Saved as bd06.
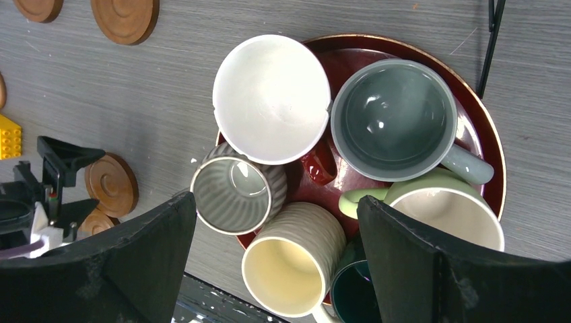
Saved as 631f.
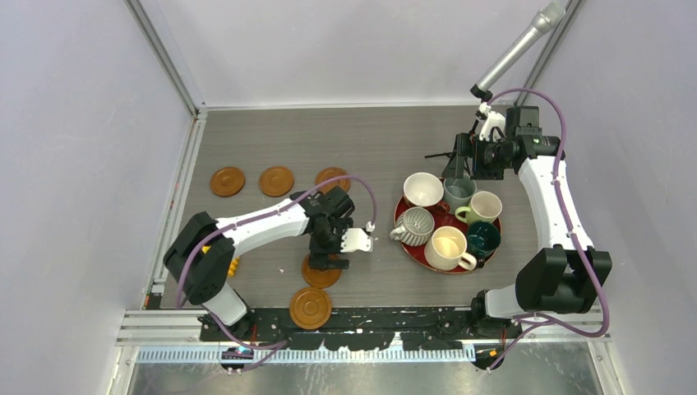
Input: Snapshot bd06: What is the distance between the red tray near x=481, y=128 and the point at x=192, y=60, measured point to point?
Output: 32.8 cm.
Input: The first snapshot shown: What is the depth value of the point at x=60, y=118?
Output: 49.2 cm.
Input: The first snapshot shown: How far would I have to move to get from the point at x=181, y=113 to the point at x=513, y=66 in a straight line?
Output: 36.8 cm.
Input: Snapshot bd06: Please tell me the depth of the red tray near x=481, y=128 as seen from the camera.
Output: 25.8 cm.
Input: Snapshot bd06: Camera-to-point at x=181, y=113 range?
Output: 39.5 cm.
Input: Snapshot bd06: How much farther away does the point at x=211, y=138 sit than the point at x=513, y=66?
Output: 13.6 cm.
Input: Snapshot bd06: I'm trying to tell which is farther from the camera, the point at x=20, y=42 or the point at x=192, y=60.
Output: The point at x=20, y=42.
